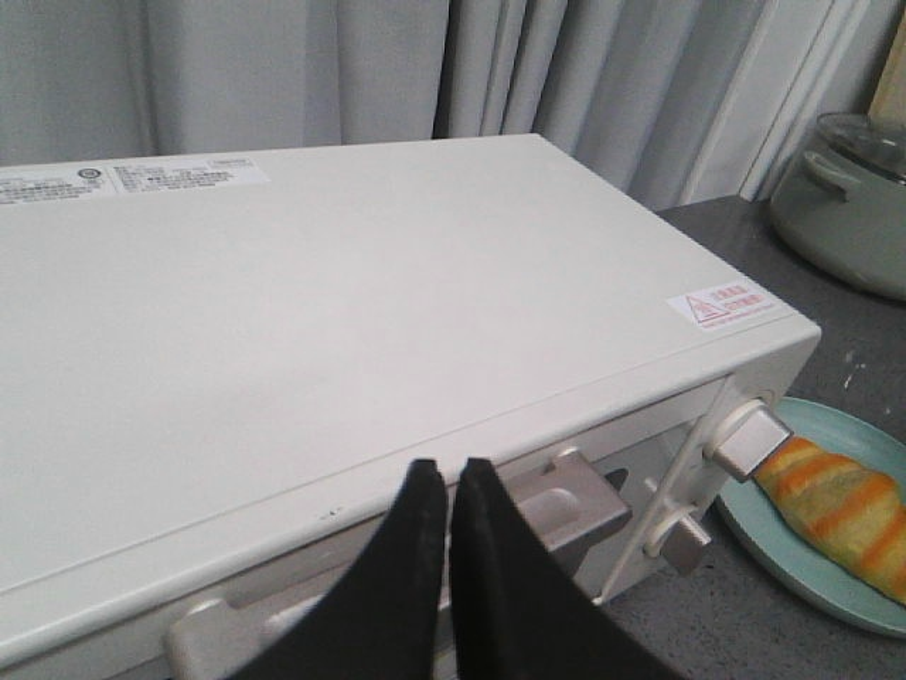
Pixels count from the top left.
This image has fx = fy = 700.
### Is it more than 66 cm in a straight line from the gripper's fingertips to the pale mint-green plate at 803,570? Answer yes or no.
no

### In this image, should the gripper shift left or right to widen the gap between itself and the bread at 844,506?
left

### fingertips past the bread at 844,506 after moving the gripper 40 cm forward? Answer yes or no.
yes

